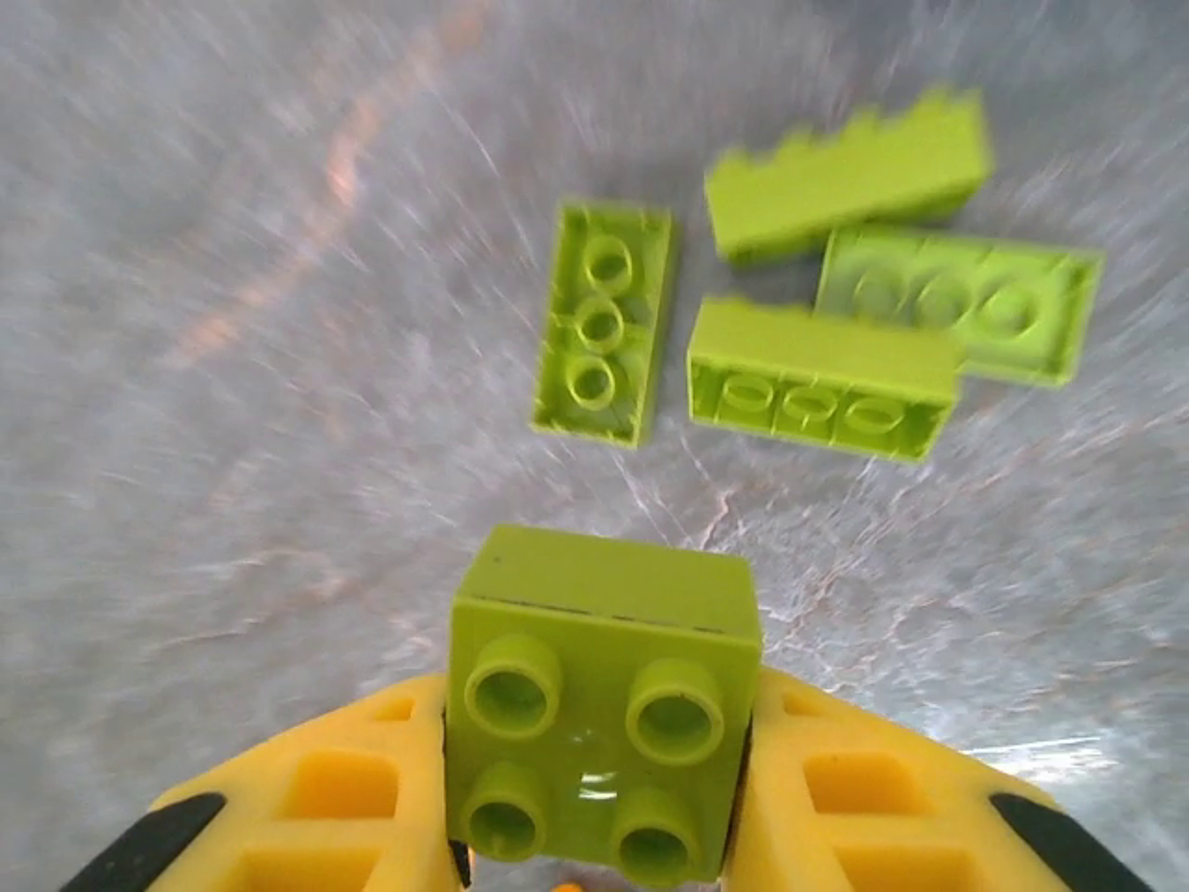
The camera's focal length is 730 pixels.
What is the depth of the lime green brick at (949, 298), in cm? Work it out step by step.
True size ≈ 6.4 cm
Opposite edges: (821, 277), (1085, 321)
Size in pixels = √((1085 - 821)² + (321 - 277)²) = 268 px
Distance from the camera = focal length × true size / size in pixels = 730 × 6.4 / 268 = 17.4 cm
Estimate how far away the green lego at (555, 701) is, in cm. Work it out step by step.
True size ≈ 3.2 cm
Opposite edges: (449, 686), (745, 728)
Size in pixels = √((745 - 449)² + (728 - 686)²) = 299 px
Distance from the camera = focal length × true size / size in pixels = 730 × 3.2 / 299 = 7.8 cm
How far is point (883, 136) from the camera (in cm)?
17.1
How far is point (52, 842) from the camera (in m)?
0.303
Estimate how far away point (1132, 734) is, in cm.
19.3
